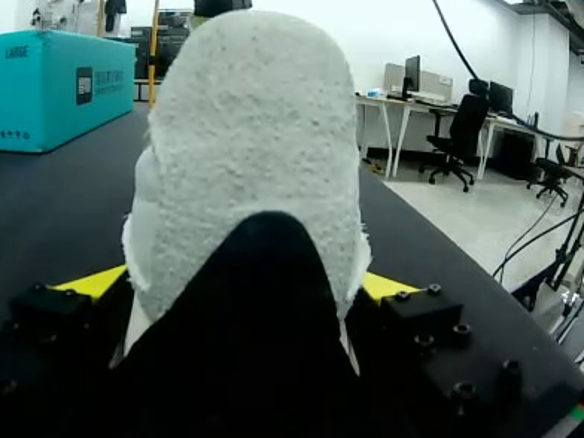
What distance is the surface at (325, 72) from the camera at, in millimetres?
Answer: 76
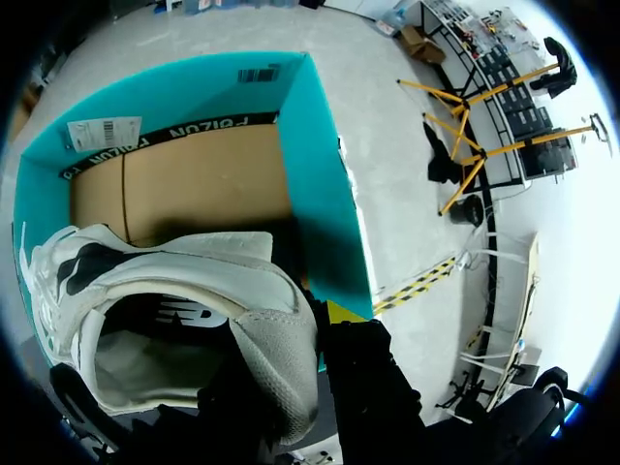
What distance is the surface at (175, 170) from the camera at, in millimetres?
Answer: 234
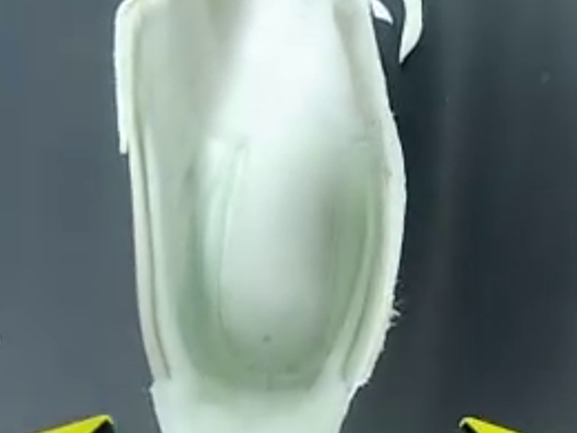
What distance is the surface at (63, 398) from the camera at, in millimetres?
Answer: 217
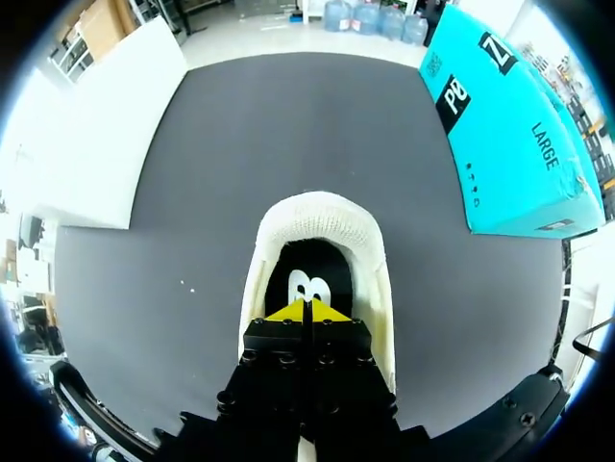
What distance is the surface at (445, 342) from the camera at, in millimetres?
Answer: 151
